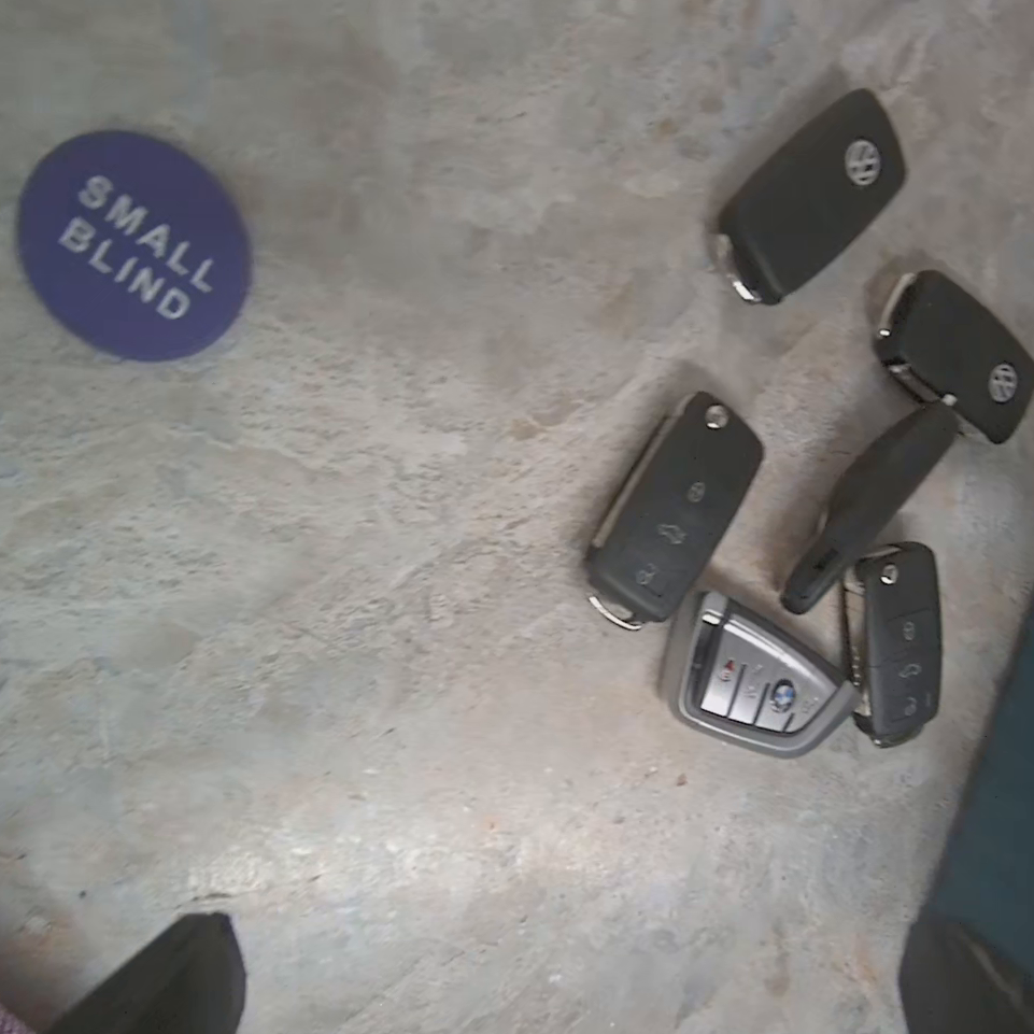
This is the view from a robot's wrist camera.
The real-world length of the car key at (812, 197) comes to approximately 6.6cm.
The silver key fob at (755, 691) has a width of 3.7cm.
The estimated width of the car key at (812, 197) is 3.4cm.
